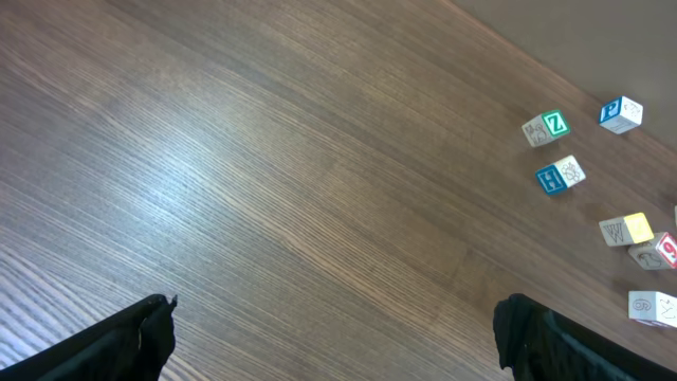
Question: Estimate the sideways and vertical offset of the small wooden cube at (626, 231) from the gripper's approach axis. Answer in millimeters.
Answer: Shift 313 millimeters right and 130 millimeters down.

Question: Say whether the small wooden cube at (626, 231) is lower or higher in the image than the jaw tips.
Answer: In the image, the small wooden cube at (626, 231) appears higher than the jaw tips.

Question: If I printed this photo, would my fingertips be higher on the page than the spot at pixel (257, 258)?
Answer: No.

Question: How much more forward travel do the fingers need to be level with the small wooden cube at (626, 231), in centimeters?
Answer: The small wooden cube at (626, 231): 24.3 centimeters.

